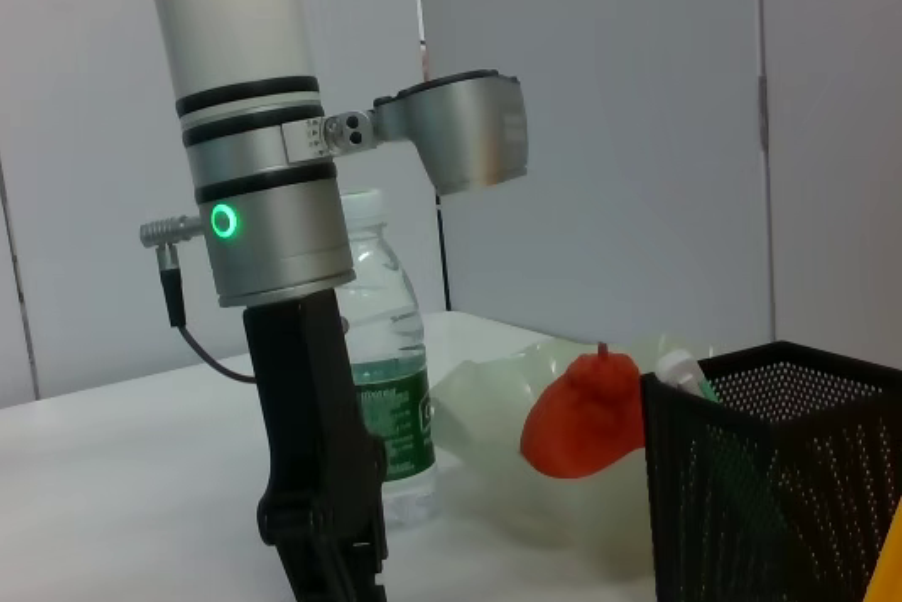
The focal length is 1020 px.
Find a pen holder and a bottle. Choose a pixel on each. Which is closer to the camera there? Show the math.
Pen holder: pixel (776, 481), depth: about 33.9 cm
Bottle: pixel (379, 303), depth: about 52.6 cm
Comparison: 33.9 < 52.6
Closer to the camera: pen holder
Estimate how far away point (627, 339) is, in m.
0.82
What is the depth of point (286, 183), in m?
0.37
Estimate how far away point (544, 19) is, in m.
0.84
